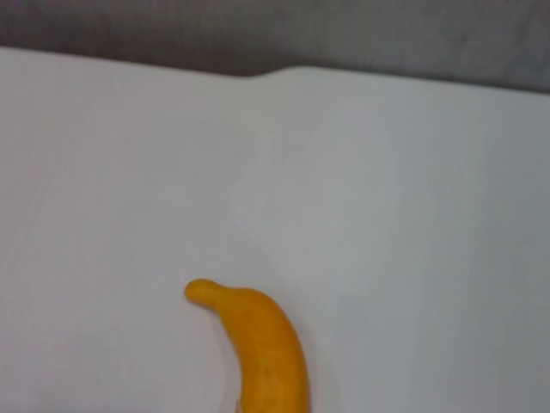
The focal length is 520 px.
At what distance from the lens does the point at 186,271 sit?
1.202 feet

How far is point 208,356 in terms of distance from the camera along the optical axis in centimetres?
33.0

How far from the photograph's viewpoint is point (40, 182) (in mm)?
416

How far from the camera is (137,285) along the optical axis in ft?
1.185

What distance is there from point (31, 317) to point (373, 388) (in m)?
0.226

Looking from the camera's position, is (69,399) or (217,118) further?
(217,118)

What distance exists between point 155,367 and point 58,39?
1.172 ft

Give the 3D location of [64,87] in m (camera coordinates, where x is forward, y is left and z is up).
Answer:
(0.477, 0.196, 0.109)

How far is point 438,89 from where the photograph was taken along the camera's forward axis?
469 mm

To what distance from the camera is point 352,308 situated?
0.347m

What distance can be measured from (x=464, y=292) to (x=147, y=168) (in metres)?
0.258

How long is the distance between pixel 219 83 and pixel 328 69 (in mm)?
102

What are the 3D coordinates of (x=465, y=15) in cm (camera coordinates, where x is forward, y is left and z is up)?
(40.3, -14.1, 14.8)

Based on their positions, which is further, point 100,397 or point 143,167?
point 143,167

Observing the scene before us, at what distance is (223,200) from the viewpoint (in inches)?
15.86

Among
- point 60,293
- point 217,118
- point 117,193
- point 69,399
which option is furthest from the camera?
point 217,118

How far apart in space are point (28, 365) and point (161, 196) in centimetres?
14.7

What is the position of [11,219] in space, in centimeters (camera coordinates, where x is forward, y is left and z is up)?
(39.5, 20.3, -0.9)

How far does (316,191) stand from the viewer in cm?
40.7

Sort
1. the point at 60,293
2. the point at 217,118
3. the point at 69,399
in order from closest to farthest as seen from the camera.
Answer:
the point at 69,399 → the point at 60,293 → the point at 217,118

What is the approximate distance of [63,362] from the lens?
33.0 cm

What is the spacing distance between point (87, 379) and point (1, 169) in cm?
20.0

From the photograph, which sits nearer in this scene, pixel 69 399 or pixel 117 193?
pixel 69 399
